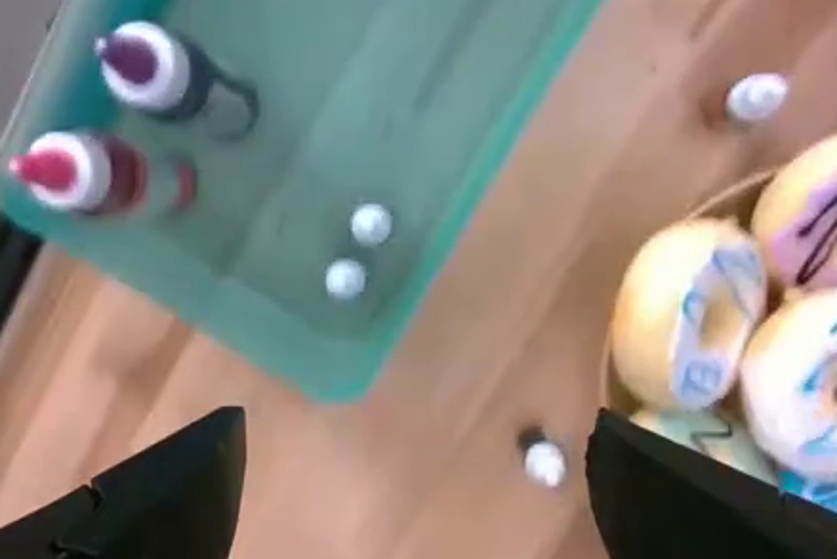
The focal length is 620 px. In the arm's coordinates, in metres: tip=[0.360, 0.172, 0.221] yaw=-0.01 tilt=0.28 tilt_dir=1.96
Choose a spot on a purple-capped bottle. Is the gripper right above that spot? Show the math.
Purple-capped bottle: pixel (147, 69)
Going straight down, the gripper lands at: (439, 336)
Offset right in the picture ≈ -0.100 m
Offset up in the picture ≈ 0.103 m
Picture right, in the arm's axes = (cos(yaw), sin(yaw)) = (cos(-0.01), sin(-0.01)) = (1.000, -0.010)
Picture up, in the arm's axes = (-sin(yaw), cos(yaw)) = (0.010, 1.000)
Move = offset right × picture right + offset up × picture up = -0.100 × (1.000, -0.010) + 0.103 × (0.010, 1.000) = (-0.099, 0.104) m
Target = tip + move = (0.360, 0.172) + (-0.099, 0.104) = (0.261, 0.276) m
Distance to move = √((-0.099)² + 0.104²) = 0.144 m
Lined up (within 0.02 m)? 0.144 ≥ 0.02, so no
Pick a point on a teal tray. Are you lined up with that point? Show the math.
Teal tray: pixel (386, 161)
Going straight down, the gripper lands at: (439, 336)
Offset right in the picture ≈ -0.026 m
Offset up in the picture ≈ 0.088 m
Picture right, in the arm's axes = (cos(yaw), sin(yaw)) = (cos(-0.01), sin(-0.01)) = (1.000, -0.010)
Picture up, in the arm's axes = (-sin(yaw), cos(yaw)) = (0.010, 1.000)
Move = offset right × picture right + offset up × picture up = -0.026 × (1.000, -0.010) + 0.088 × (0.010, 1.000) = (-0.025, 0.088) m
Target = tip + move = (0.360, 0.172) + (-0.025, 0.088) = (0.335, 0.260) m
Distance to move = √((-0.025)² + 0.088²) = 0.091 m
Lined up (within 0.02 m)? 0.091 ≥ 0.02, so no
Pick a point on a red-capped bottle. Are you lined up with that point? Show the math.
Red-capped bottle: pixel (71, 176)
Going straight down, the gripper lands at: (439, 336)
Offset right in the picture ≈ -0.132 m
Offset up in the picture ≈ 0.068 m
Picture right, in the arm's axes = (cos(yaw), sin(yaw)) = (cos(-0.01), sin(-0.01)) = (1.000, -0.010)
Picture up, in the arm's axes = (-sin(yaw), cos(yaw)) = (0.010, 1.000)
Move = offset right × picture right + offset up × picture up = -0.132 × (1.000, -0.010) + 0.068 × (0.010, 1.000) = (-0.131, 0.069) m
Target = tip + move = (0.360, 0.172) + (-0.131, 0.069) = (0.229, 0.241) m
Distance to move = √((-0.131)² + 0.069²) = 0.148 m
Lined up (within 0.02 m)? 0.148 ≥ 0.02, so no
